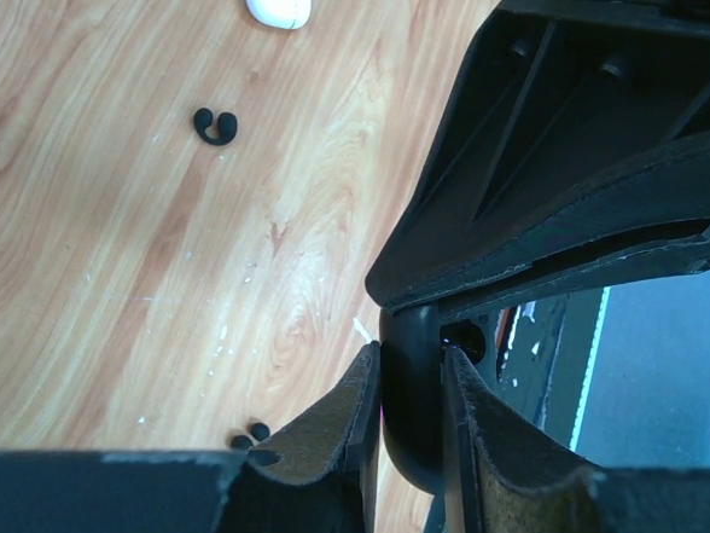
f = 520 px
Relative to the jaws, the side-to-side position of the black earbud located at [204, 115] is 0.14 m to the left.
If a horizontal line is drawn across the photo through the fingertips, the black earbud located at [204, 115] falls above it.
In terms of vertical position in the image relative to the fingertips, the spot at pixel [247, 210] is further up.
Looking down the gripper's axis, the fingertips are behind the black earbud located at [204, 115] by 0.22 m.
